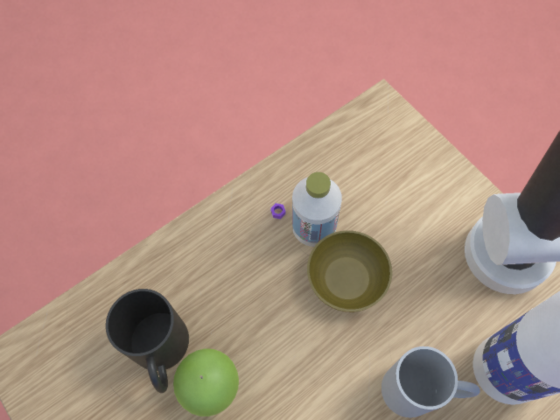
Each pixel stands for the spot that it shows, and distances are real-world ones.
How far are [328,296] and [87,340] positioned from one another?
0.328m

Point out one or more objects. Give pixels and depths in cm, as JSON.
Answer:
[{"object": "mug", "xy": [145, 331], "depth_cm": 75.5}]

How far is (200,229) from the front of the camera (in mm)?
818

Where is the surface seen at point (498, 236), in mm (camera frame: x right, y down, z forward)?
(267, 33, 694)

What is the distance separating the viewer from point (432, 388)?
0.717 meters

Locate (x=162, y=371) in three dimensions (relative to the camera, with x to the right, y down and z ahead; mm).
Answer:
(-147, 201, 708)

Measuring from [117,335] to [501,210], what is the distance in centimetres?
48.6

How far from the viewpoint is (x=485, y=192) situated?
32.87 inches

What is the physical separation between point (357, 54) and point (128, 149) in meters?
0.807

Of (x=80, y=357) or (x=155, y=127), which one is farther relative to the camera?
(x=155, y=127)

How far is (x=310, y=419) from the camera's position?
71.0 cm

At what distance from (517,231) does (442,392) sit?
0.208 m

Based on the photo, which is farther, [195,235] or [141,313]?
[195,235]

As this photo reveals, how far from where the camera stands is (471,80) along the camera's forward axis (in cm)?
183.3

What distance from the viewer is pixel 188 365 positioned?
2.210 feet

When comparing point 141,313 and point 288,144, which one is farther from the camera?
point 288,144

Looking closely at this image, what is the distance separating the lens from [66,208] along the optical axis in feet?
5.473

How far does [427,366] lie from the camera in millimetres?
698
